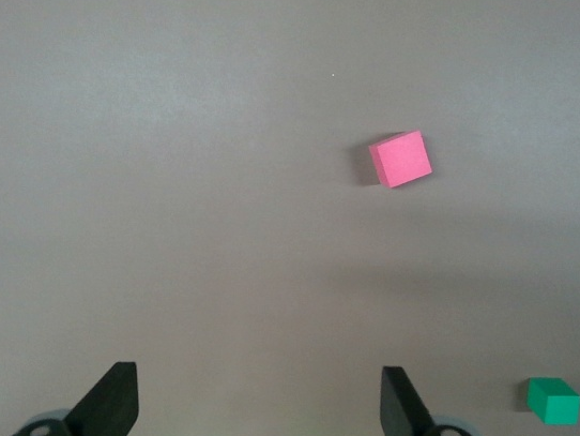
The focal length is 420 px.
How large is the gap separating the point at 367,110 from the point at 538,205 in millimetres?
294

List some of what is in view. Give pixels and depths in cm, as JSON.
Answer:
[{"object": "red cube", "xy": [400, 160], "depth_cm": 55.1}]

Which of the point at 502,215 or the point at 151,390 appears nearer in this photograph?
the point at 502,215

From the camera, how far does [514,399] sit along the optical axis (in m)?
0.677

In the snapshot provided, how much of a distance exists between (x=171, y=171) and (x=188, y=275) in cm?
16.2

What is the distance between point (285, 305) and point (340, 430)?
9.60 inches

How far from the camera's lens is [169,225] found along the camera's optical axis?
2.076 feet

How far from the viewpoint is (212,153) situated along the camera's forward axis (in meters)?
0.613

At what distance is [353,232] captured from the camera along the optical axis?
63.1 cm

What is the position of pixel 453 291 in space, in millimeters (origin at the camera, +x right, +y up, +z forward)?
(255, -116, 646)

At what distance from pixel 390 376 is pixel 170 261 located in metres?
0.538

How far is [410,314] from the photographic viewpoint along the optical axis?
653 millimetres

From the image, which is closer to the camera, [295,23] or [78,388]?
[295,23]

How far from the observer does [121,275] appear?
64.8 centimetres

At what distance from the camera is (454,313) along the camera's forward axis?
0.652 meters

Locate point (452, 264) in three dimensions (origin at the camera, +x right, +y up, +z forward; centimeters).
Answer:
(25.0, -7.1, 63.8)

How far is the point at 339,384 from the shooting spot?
675 mm

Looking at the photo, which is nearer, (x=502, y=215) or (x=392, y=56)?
(x=392, y=56)
